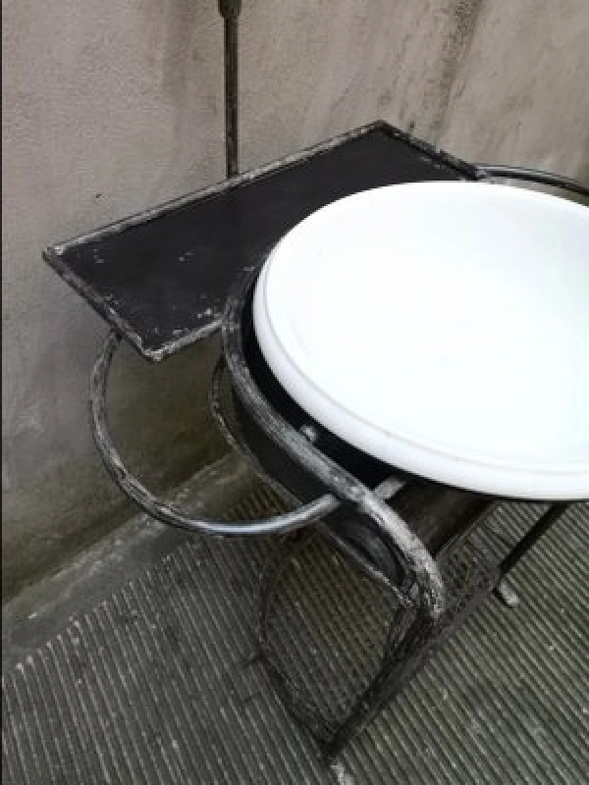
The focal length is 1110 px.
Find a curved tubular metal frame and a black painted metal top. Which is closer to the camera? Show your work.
Curved tubular metal frame: pixel (330, 471), depth ~ 92.3 cm
Black painted metal top: pixel (228, 235), depth ~ 116.1 cm
Depths: 92.3 < 116.1
Closer: curved tubular metal frame
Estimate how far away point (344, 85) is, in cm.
138.9
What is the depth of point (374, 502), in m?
0.915
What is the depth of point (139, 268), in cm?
110.1
